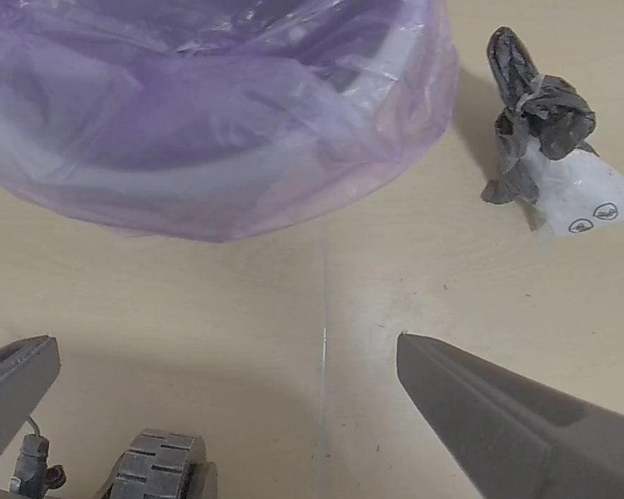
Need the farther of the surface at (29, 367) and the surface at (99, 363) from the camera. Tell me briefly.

That would be the surface at (99, 363).

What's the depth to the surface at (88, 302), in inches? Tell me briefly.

13.6 in.

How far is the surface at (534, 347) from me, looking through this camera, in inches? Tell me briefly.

The depth is 15.0 in.

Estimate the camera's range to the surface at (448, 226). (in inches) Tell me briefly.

Close to 14.6 in.

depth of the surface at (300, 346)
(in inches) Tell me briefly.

I'd estimate 14.3 in.

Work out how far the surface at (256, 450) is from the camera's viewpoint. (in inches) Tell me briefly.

14.3 in.

